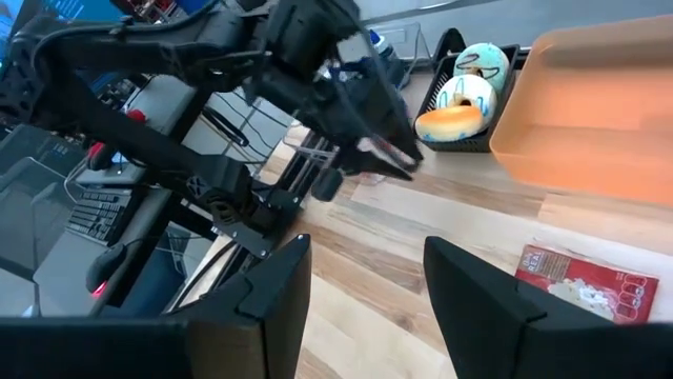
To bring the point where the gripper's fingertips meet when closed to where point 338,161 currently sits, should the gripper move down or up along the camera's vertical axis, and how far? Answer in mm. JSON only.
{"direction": "up", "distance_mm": 51}

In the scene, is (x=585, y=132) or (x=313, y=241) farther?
(x=313, y=241)

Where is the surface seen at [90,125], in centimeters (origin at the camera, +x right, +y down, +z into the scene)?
(-30.8, -8.2, 42.6)

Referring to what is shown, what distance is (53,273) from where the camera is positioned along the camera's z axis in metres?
1.022

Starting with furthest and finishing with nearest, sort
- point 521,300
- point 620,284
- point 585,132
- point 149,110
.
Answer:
point 149,110 > point 585,132 > point 620,284 > point 521,300

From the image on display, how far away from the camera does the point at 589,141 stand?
0.389 m

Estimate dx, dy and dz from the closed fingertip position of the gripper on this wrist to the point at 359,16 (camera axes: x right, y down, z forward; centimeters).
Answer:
(1.0, -18.1, 20.8)

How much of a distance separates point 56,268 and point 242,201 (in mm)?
876

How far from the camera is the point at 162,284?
1.431 m

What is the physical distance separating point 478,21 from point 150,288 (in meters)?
2.165

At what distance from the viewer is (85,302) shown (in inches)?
30.38

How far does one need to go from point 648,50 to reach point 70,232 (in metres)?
1.414

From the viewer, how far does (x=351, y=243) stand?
516mm

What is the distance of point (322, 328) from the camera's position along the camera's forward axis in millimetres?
468

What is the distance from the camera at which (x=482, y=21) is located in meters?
1.933

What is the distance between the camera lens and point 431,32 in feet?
7.094

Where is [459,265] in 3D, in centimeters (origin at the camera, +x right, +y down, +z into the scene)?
(2.9, 1.8, 8.2)

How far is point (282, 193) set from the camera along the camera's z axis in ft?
2.069

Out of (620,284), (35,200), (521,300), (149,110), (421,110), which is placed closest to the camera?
(521,300)

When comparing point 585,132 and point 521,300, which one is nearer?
point 521,300

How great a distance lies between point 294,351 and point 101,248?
991 mm

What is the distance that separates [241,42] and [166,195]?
0.649 meters

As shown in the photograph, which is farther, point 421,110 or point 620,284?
point 421,110

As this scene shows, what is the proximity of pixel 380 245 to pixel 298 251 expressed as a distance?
404 millimetres

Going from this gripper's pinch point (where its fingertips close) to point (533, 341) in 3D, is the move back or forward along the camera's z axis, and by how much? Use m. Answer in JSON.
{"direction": "back", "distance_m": 0.054}

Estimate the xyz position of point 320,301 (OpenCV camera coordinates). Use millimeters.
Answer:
(-24, 159, 494)

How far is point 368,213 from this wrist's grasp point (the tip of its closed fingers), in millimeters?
419
